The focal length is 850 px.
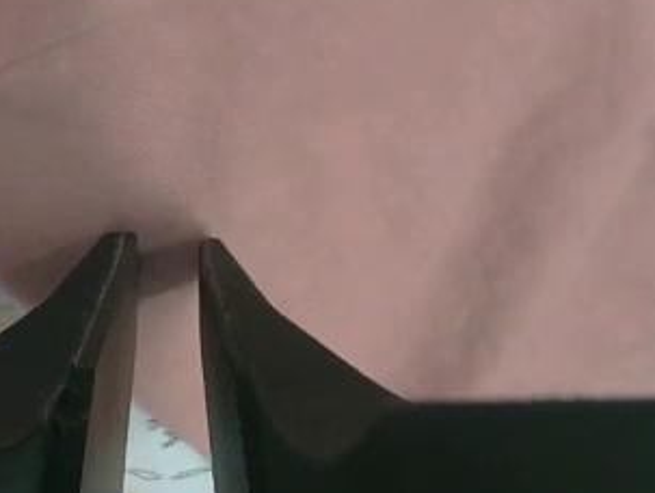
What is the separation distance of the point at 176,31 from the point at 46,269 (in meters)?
0.047

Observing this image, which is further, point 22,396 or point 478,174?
point 478,174

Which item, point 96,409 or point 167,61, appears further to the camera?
point 167,61

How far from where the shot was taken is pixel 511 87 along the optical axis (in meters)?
0.166

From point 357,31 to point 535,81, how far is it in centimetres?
4.1

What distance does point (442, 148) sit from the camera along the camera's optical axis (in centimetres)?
16.7

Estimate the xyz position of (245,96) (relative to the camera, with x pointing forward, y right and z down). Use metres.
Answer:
(0.141, -0.014, -0.025)

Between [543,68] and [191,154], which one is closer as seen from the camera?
[191,154]

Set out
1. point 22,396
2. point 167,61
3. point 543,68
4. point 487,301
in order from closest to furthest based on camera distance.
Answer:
1. point 22,396
2. point 167,61
3. point 543,68
4. point 487,301

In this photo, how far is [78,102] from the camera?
127 mm

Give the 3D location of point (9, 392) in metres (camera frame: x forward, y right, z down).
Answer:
(0.077, -0.030, 0.014)

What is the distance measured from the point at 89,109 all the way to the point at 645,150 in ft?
0.390

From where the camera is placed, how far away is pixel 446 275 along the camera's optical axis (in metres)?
0.184

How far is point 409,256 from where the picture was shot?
17.8 cm

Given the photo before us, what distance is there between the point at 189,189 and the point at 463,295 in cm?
7.0

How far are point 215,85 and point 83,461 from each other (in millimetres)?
79

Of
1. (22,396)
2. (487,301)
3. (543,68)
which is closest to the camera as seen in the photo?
(22,396)

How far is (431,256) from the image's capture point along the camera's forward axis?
180 millimetres

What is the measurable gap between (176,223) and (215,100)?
0.078ft

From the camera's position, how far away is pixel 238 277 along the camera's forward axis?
0.387 ft

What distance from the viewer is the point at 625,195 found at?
19.4cm

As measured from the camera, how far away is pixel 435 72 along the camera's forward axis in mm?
156

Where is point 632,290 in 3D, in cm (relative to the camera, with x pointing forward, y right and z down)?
(21.6, 7.0, 0.9)
